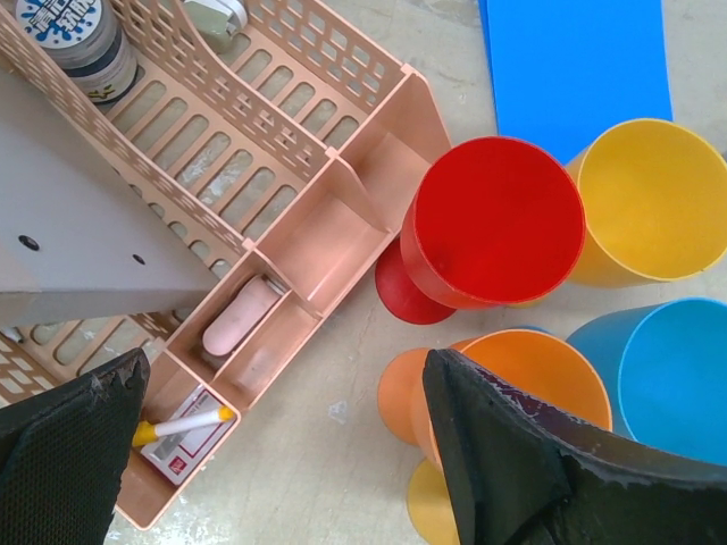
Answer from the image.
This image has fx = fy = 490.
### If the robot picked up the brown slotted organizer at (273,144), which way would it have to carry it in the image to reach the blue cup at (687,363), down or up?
Down

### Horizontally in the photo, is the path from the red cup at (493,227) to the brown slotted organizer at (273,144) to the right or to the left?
Left

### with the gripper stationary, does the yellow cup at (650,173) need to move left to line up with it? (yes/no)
Yes

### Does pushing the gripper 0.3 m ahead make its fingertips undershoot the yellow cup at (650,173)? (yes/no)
No

